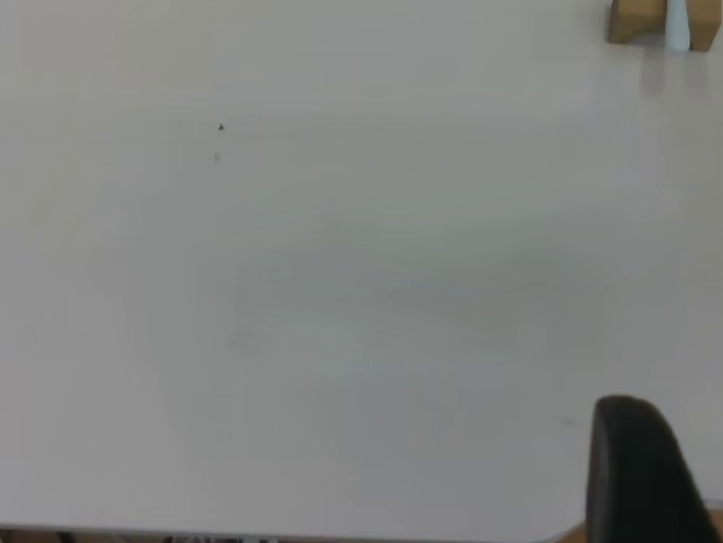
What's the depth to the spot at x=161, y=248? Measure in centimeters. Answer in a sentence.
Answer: The camera depth at the spot at x=161, y=248 is 52.6 cm.
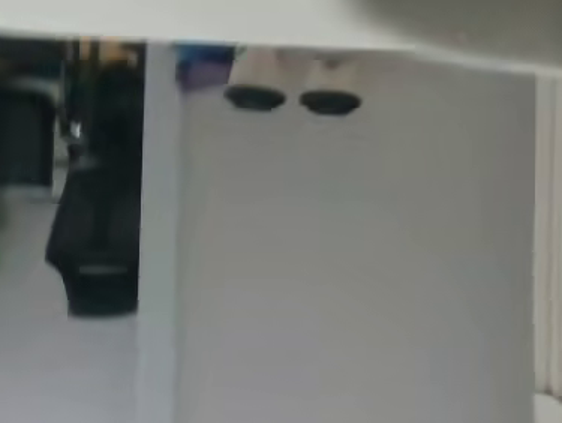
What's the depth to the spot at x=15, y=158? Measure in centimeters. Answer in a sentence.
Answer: The camera depth at the spot at x=15, y=158 is 327.3 cm.
